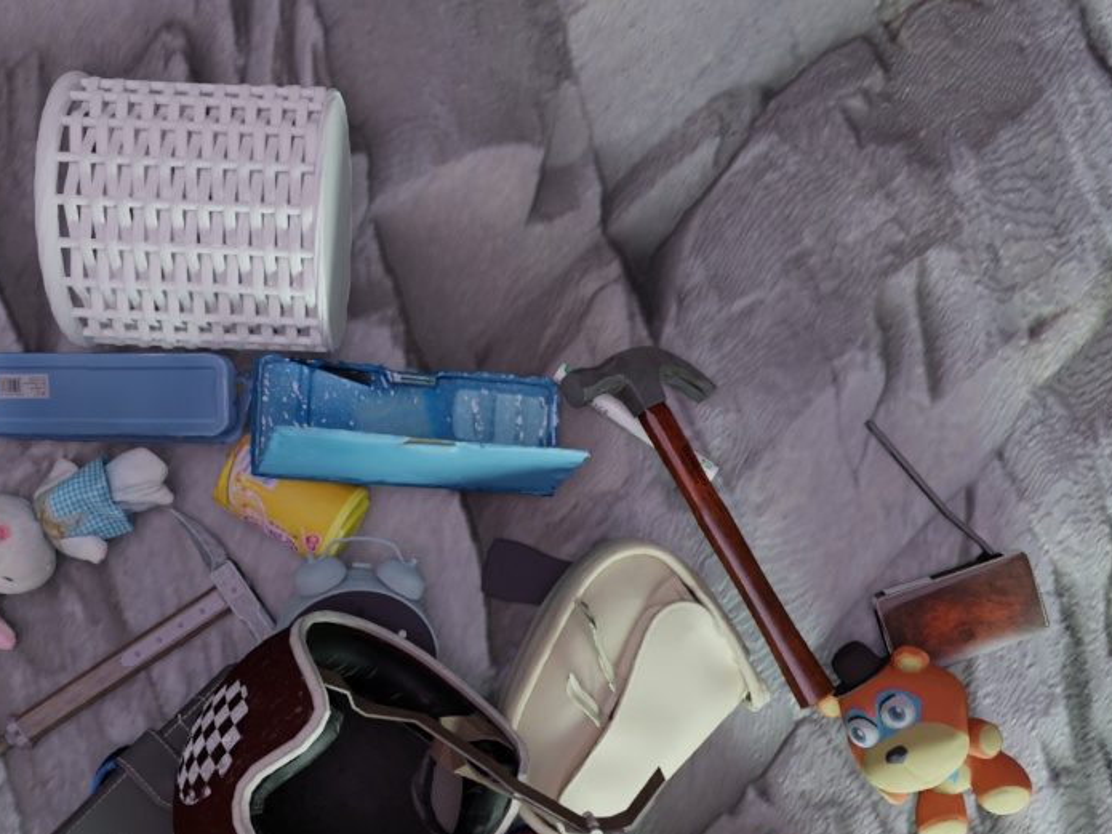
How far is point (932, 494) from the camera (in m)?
1.141
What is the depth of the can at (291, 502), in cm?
111.0
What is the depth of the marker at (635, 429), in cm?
113.9
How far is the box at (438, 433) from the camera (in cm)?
105.8
